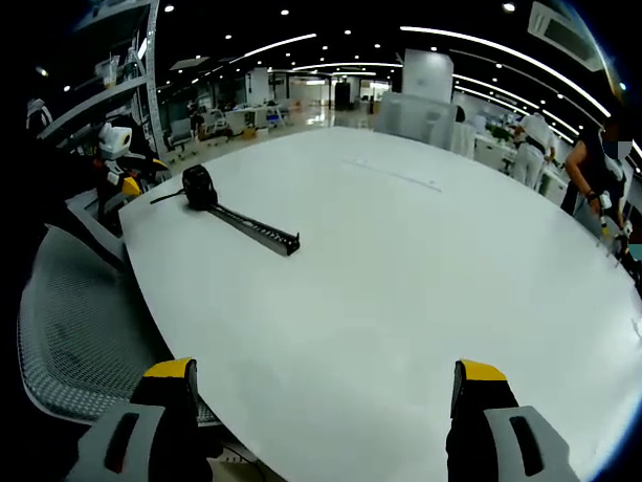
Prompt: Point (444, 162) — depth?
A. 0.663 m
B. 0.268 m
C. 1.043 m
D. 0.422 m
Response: A.

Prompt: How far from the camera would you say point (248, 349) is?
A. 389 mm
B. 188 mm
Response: B.

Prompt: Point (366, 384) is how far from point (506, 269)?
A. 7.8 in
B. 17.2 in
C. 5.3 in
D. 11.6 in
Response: D.

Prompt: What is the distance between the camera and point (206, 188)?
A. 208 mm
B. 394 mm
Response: B.

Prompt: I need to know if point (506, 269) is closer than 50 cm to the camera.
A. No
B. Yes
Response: B.

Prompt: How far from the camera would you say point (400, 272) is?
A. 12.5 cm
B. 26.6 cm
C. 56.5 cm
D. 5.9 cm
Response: B.

